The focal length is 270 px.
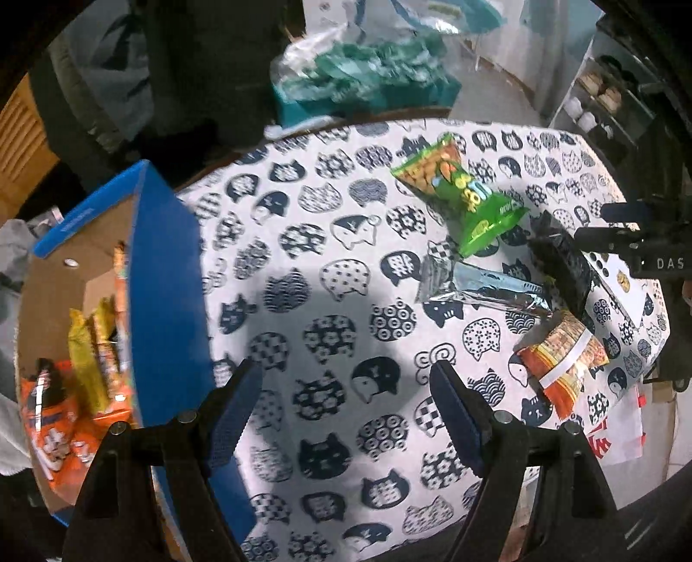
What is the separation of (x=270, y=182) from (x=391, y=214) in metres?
0.128

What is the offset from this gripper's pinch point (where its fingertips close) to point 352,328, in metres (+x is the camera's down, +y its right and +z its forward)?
(-0.005, 0.007, 0.079)

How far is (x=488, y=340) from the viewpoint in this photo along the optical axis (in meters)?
0.213

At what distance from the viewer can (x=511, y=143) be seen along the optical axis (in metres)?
0.272

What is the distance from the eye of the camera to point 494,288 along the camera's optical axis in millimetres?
204

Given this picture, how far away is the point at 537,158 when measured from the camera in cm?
27.0

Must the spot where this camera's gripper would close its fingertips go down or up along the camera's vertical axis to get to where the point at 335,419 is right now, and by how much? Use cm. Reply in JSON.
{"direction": "down", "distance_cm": 6.0}

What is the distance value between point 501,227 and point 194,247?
0.290m

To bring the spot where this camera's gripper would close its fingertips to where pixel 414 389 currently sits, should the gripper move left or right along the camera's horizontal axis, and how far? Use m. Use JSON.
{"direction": "right", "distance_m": 0.056}

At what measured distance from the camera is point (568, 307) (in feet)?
0.683

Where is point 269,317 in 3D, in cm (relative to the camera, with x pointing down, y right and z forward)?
(2.1, -6.1, 20.8)

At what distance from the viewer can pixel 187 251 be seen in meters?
0.211

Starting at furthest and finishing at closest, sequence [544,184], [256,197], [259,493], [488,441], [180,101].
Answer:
[180,101]
[544,184]
[256,197]
[259,493]
[488,441]

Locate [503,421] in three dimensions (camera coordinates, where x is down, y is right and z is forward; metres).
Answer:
(0.041, 0.050, 0.065)

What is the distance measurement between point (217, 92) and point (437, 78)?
13.73 inches

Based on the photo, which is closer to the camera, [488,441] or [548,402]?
[488,441]

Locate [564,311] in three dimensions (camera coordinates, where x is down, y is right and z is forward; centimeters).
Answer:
(2.0, 22.3, 20.0)

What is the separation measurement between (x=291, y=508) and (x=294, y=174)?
12.38 inches

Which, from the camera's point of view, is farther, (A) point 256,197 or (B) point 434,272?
(A) point 256,197

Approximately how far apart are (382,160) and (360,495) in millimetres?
322

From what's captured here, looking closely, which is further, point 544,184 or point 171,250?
point 544,184

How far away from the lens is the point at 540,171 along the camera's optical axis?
0.272 meters

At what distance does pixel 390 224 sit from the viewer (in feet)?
0.813

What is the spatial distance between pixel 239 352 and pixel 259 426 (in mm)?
64

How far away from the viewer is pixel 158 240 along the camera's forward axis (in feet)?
0.533

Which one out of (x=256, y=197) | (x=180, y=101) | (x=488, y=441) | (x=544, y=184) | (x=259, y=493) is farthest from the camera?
(x=180, y=101)

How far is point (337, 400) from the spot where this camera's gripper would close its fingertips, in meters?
0.073
